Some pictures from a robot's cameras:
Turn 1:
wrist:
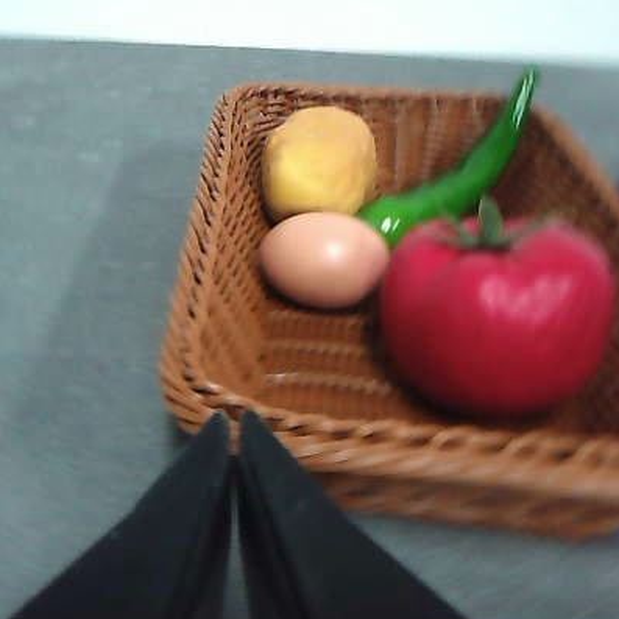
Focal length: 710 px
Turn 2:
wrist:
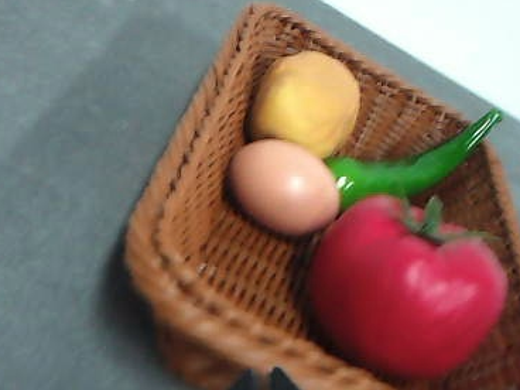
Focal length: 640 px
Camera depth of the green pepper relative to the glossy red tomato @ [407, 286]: farther.
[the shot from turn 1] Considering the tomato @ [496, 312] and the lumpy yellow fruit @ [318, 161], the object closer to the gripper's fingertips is the tomato.
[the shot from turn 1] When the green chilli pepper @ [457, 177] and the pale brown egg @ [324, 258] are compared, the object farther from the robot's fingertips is the green chilli pepper.
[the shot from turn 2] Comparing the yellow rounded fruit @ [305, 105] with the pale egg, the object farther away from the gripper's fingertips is the yellow rounded fruit.
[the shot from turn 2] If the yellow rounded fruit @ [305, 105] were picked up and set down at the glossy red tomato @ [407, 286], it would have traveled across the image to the right.
